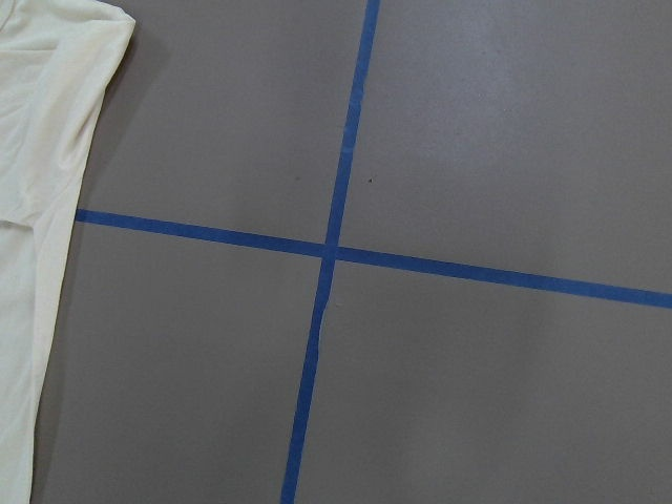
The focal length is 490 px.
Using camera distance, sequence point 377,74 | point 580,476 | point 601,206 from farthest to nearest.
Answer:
point 377,74 → point 601,206 → point 580,476

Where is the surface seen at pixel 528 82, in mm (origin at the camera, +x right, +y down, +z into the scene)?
(142, -125, 359)

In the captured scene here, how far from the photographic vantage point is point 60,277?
37.2 cm

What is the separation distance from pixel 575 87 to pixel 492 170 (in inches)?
3.43

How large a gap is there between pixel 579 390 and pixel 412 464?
0.123 meters

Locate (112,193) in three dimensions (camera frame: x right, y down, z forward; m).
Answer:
(-0.175, -0.044, 0.380)

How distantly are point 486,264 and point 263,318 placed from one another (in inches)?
6.49

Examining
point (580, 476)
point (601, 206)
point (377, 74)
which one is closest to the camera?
point (580, 476)

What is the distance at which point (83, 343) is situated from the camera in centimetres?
36.3

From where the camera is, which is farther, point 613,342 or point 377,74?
point 377,74

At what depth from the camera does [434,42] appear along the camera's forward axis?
1.217 feet

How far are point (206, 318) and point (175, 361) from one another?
3.8 centimetres

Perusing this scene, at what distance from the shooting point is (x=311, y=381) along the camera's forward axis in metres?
0.343

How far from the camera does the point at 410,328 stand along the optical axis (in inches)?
13.48

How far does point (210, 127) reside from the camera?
0.379 metres

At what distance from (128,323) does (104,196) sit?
0.334ft

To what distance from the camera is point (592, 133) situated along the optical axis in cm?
35.0

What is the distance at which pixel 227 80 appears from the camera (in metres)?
0.383

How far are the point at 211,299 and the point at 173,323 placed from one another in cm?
3.3

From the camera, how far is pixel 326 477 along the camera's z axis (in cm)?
33.3

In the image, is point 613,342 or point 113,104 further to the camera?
point 113,104

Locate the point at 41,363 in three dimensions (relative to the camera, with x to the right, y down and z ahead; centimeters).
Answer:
(-22.1, 8.5, 36.2)

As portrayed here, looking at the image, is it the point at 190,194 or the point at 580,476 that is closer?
the point at 580,476
